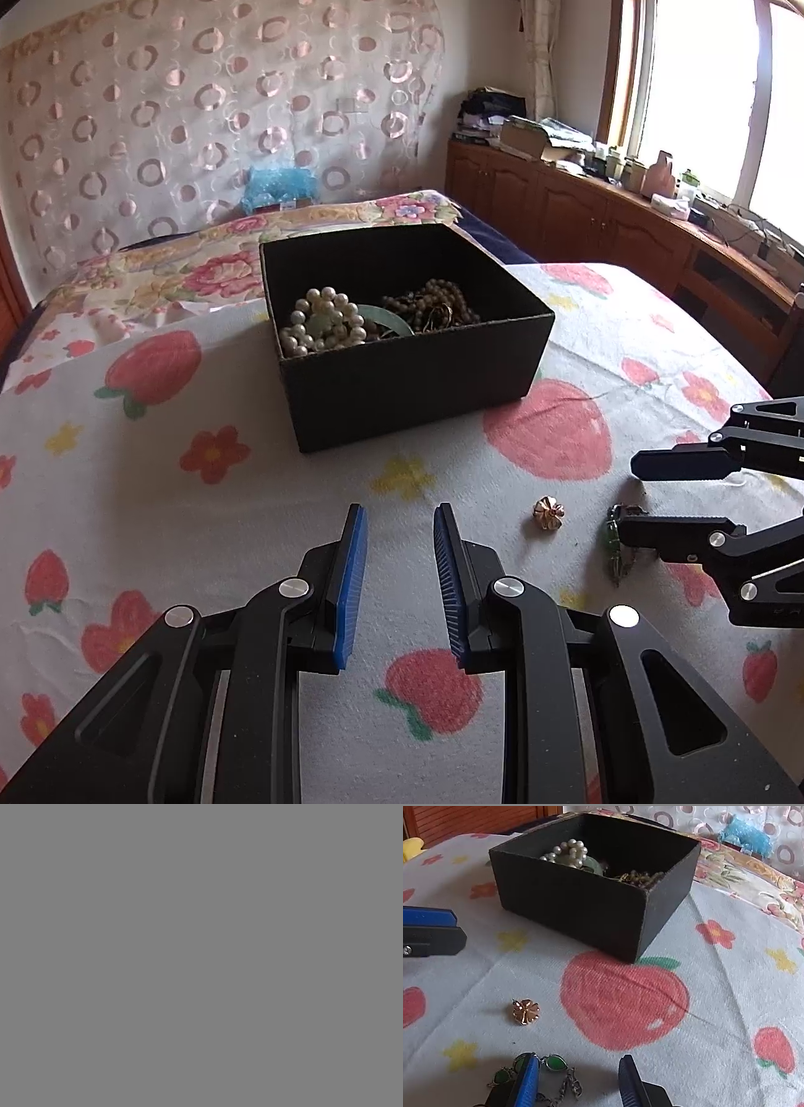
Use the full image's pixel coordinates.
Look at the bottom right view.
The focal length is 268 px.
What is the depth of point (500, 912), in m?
0.214
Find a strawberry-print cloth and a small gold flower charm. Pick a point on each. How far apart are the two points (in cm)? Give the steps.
Strawberry-print cloth: pixel (732, 1008), depth ≈ 15.0 cm
Small gold flower charm: pixel (526, 1011), depth ≈ 14.6 cm
Difference across the image ≈ 12.7 cm
Depth difference = 15.0 - 14.6 = 0.4 cm
Straight-line distance = sqrt(difference across the image^2 + depth difference^2) = sqrt(12.7^2 + 0.4^2) = 12.7 cm
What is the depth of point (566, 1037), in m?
0.142
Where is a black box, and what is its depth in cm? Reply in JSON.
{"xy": [593, 904], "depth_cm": 15.4}
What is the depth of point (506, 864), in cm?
17.1
